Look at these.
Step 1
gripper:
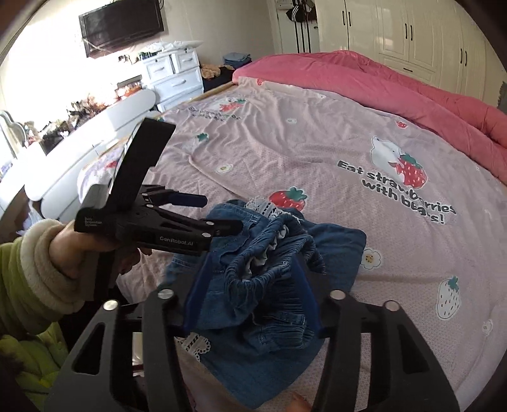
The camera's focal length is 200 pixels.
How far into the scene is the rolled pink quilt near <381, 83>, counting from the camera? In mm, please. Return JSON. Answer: {"estimate_mm": 461}
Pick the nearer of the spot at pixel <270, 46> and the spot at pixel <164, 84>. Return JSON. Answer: {"estimate": "spot at pixel <164, 84>"}
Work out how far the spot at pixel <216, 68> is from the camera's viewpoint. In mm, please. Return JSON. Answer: {"estimate_mm": 1512}
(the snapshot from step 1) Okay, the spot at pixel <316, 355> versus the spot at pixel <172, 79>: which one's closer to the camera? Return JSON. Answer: {"estimate": "spot at pixel <316, 355>"}
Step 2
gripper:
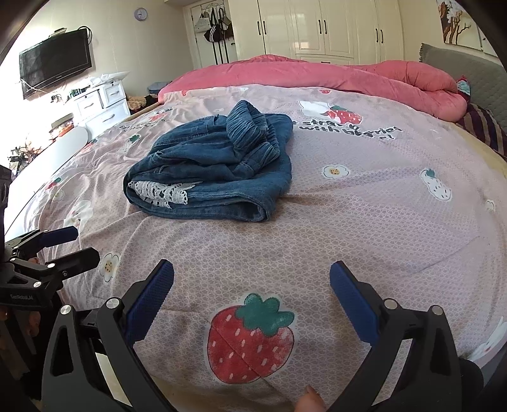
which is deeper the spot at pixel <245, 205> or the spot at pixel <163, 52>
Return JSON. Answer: {"estimate": "spot at pixel <163, 52>"}
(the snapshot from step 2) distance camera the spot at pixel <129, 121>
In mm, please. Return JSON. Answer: {"estimate_mm": 643}
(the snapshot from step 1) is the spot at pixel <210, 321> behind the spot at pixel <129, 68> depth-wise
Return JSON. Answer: {"estimate": false}
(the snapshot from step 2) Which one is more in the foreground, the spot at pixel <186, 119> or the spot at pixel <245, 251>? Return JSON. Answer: {"estimate": "spot at pixel <245, 251>"}
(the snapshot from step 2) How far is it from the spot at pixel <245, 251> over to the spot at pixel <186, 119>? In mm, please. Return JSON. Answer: {"estimate_mm": 448}
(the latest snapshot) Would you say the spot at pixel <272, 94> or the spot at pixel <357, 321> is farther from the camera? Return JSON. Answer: {"estimate": "spot at pixel <272, 94>"}
